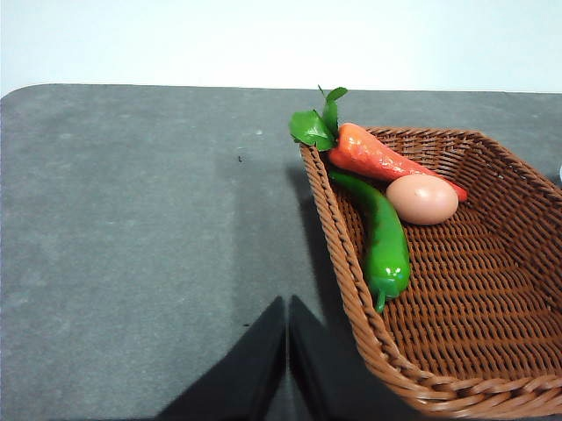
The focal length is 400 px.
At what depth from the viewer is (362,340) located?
0.184m

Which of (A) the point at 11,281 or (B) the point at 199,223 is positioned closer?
(A) the point at 11,281

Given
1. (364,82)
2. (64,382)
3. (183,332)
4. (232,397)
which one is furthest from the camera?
(364,82)

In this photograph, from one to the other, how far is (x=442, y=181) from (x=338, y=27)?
430 mm

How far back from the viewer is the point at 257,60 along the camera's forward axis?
67.9 cm

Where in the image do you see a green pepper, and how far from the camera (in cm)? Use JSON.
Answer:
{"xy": [383, 237], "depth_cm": 28.3}

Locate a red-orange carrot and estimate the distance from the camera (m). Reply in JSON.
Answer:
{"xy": [387, 160], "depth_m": 0.361}

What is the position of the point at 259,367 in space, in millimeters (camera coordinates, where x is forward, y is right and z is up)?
(81, -6, -32)

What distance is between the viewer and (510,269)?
310 millimetres

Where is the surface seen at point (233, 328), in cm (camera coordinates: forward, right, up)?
(26.2, -3.6, -7.7)

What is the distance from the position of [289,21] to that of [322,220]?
49.7 cm

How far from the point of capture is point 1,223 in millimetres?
342

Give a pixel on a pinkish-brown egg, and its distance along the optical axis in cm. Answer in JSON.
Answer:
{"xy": [422, 200], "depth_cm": 33.0}

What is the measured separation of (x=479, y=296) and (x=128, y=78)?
0.622 m

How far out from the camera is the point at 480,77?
75.5cm

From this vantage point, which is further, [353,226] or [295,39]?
[295,39]

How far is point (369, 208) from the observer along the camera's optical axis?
0.330 meters

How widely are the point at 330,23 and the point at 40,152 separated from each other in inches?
18.65

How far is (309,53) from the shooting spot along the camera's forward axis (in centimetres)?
68.5

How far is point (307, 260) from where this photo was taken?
322mm
